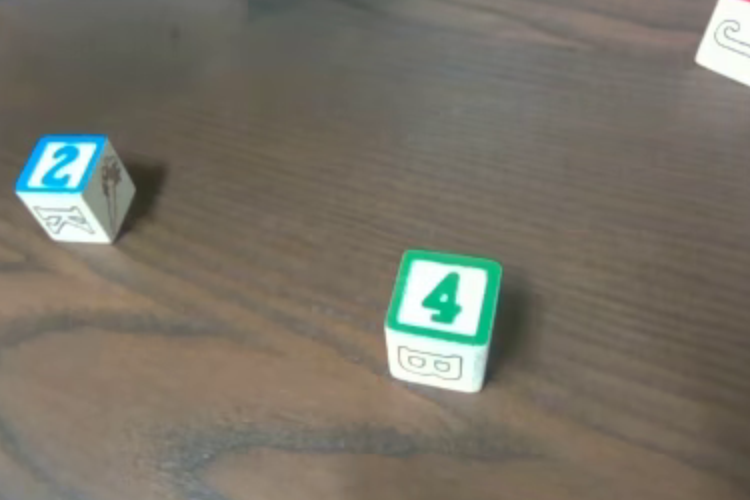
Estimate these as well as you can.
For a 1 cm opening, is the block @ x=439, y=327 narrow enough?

No

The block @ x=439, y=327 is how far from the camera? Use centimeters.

18.4 cm

